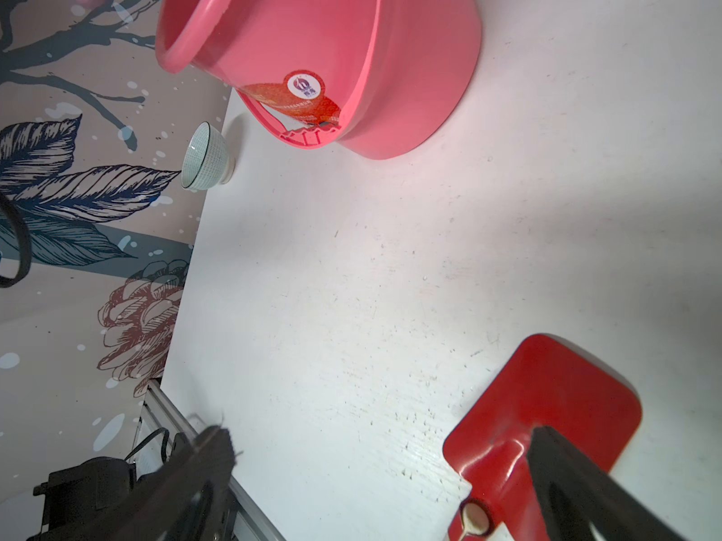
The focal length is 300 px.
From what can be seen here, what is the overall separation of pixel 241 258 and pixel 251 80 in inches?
12.80

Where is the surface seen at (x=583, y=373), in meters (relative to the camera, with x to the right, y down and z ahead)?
(0.121, 0.052, 0.158)

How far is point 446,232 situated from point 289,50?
154mm

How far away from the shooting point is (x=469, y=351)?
0.686 ft

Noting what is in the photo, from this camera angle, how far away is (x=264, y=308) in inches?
15.99

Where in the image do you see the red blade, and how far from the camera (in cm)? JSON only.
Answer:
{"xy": [541, 412], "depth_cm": 15.9}

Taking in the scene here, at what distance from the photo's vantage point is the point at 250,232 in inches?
18.64

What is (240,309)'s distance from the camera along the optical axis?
17.76 inches

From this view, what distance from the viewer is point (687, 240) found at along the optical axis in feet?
0.468

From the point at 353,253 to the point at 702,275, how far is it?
246 millimetres

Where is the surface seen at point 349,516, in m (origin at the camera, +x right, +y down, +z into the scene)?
(-0.009, 0.191, 0.255)

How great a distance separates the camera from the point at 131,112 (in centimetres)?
61.1

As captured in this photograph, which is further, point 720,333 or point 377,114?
point 377,114

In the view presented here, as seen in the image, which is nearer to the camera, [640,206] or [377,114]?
[640,206]

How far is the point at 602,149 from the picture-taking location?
175 mm

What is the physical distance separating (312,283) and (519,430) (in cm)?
24.2

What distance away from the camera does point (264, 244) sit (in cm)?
43.7
